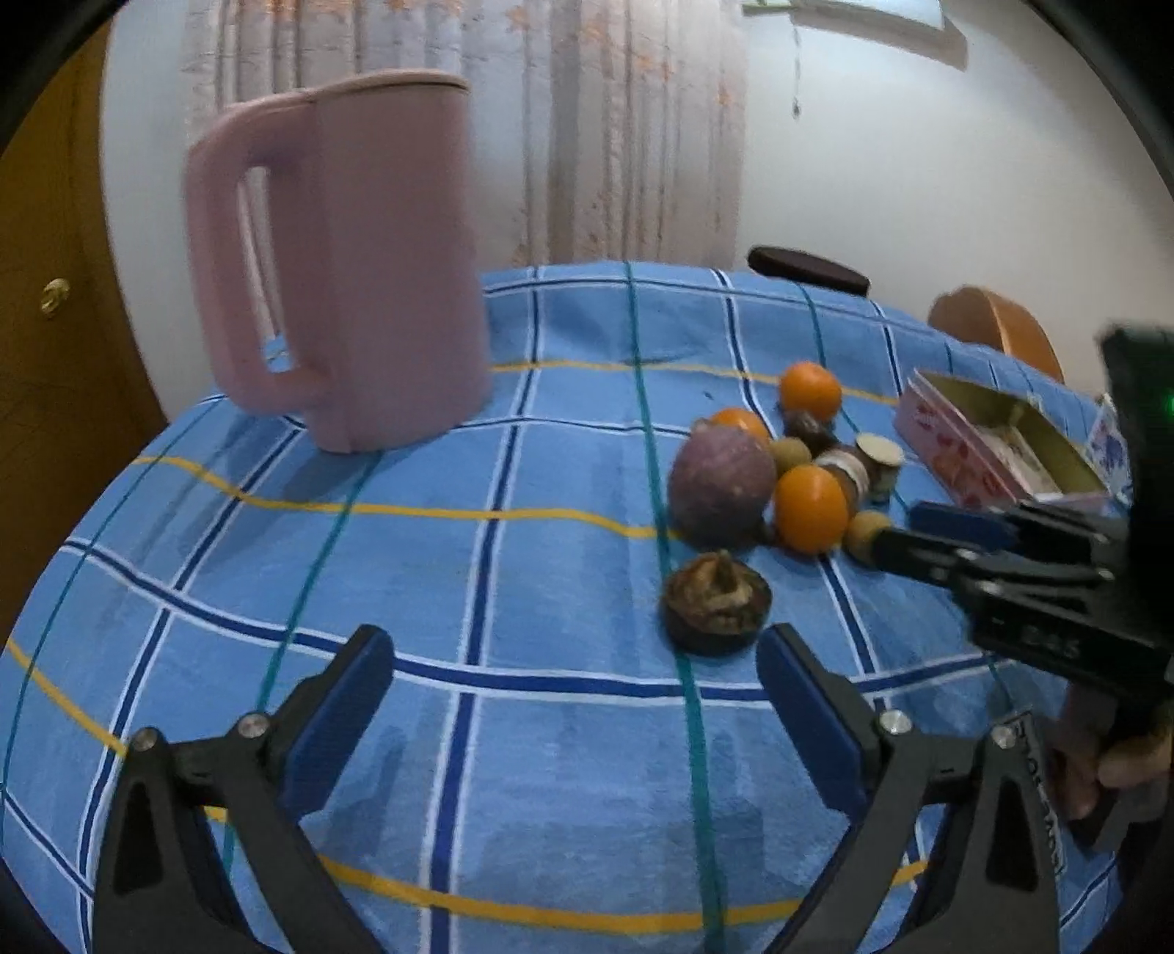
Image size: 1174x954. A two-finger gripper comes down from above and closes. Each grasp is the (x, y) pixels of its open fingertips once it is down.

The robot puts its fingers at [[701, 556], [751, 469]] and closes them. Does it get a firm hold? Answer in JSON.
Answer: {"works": true}

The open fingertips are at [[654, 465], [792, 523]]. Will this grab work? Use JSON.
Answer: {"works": true}

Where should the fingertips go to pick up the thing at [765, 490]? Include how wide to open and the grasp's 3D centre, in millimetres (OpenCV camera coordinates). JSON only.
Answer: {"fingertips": [[645, 479], [789, 524]], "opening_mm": 68, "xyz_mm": [63, 0, 190]}

